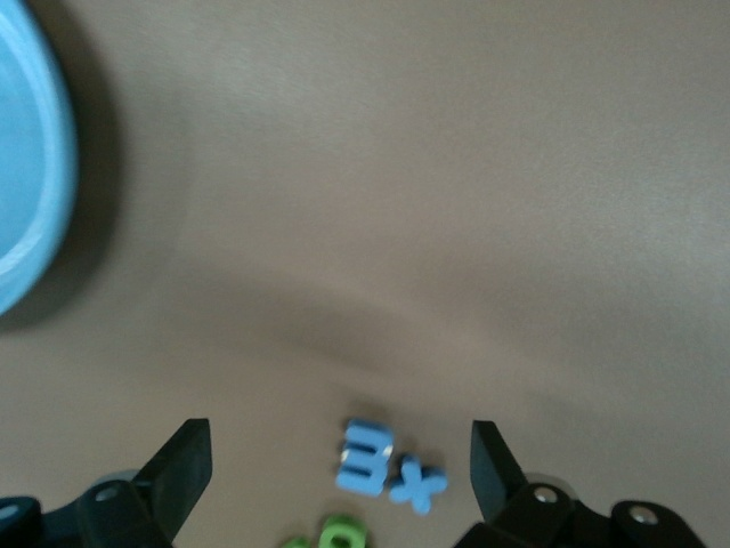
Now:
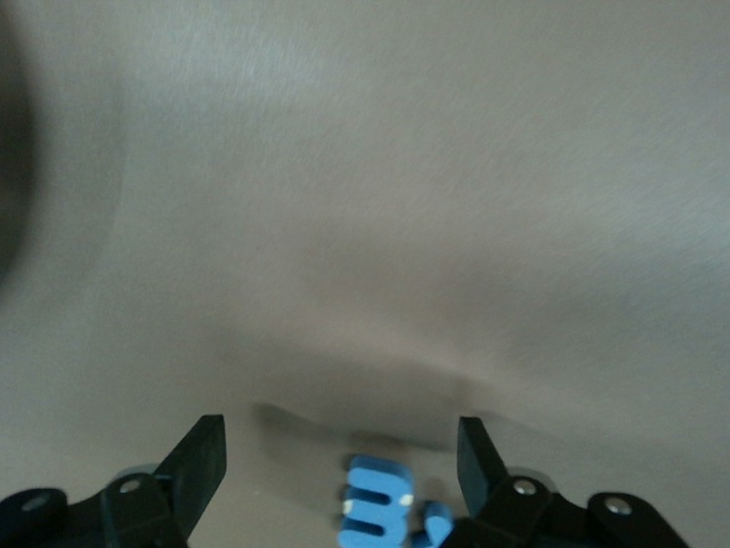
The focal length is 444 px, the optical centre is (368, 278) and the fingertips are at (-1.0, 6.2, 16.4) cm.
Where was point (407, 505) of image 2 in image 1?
[388, 454]
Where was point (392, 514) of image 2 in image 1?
[377, 462]
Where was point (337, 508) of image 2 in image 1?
[335, 458]
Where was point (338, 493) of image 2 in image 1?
[337, 447]
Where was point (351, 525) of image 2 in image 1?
[346, 471]
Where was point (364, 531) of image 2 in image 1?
[355, 475]
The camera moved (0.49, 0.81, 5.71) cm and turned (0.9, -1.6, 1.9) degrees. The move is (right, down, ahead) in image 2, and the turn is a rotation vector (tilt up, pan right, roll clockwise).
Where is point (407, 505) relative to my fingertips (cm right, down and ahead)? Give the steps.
In image 1: (388, 454)
Lens distortion: small
Without the rotation = (388, 454) rotated by (-0.9, 1.6, -1.9) degrees = (407, 461)
Parallax in y = 461 - 505 = -44 px
Pixels from centre = 461 - 278 = 183 px
Depth = (focal length * move down - pixels from centre * move ahead) / parallax = (444 * 0.81 - 183 * 5.71) / (-44) = (359.64 - 1044.93) / (-44) = -685.29 / (-44) = 15.6 cm
Right of the camera = (x - centre x) * depth / focal length = (407 - 368) * 15.6 / 444 = 1.4 cm
Down from the camera = (y - centre y) * depth / focal length = (505 - 278) * 15.6 / 444 = 8.0 cm
Offset = (right, down, depth) - fingertips = (1.4, 8.0, 15.6) - (-1.0, 6.2, 16.4) = (2.4, 1.8, -0.8) cm
Would closing now pinch that exact spot? maybe
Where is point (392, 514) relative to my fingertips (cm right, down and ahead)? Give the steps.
In image 1: (377, 462)
Lens distortion: small
Without the rotation = (377, 462) rotated by (-0.9, 1.6, -1.9) degrees = (396, 470)
Parallax in y = 470 - 514 = -44 px
Pixels from centre = 470 - 278 = 192 px
Depth = (focal length * move down - pixels from centre * move ahead) / parallax = (444 * 0.81 - 192 * 5.71) / (-44) = (359.64 - 1096.32) / (-44) = -736.68 / (-44) = 16.7 cm
Right of the camera = (x - centre x) * depth / focal length = (392 - 368) * 16.7 / 444 = 0.9 cm
Down from the camera = (y - centre y) * depth / focal length = (514 - 278) * 16.7 / 444 = 8.9 cm
Offset = (right, down, depth) - fingertips = (0.9, 8.9, 16.7) - (-1.0, 6.2, 16.4) = (1.9, 2.7, 0.3) cm
Would closing now pinch that exact spot? no
